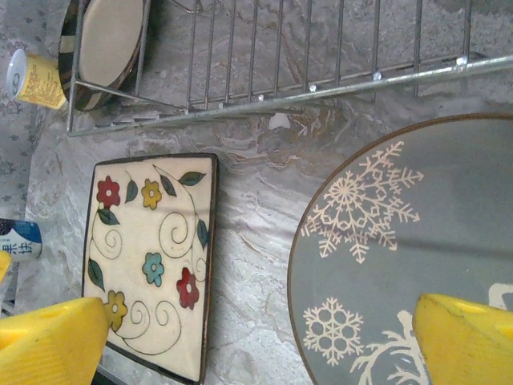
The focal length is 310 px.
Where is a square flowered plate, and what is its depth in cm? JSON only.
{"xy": [152, 218], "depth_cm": 34.3}
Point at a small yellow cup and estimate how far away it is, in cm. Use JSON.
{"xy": [33, 75], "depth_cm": 46.2}
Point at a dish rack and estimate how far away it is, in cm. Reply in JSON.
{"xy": [458, 67], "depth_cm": 9.7}
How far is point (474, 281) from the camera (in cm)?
17.8
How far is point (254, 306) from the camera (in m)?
0.27
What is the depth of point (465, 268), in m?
0.18
